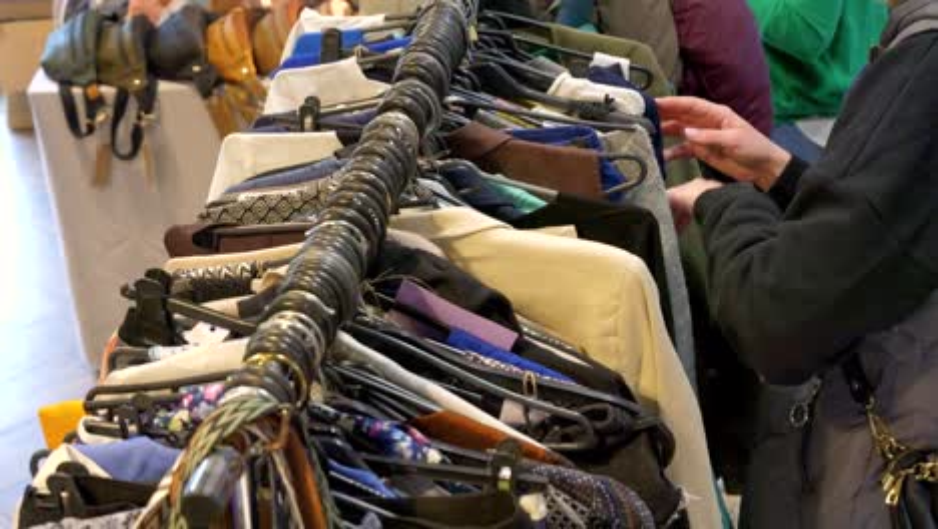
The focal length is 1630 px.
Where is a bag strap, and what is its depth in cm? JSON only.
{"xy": [139, 121], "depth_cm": 283.9}
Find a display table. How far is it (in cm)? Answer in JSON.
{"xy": [123, 203], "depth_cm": 292.4}
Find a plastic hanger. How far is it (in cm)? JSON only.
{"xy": [486, 387], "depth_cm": 148.1}
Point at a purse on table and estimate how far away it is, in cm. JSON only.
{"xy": [127, 77], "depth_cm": 280.7}
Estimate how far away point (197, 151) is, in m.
2.88
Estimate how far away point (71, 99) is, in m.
2.80
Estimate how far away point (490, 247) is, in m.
1.57
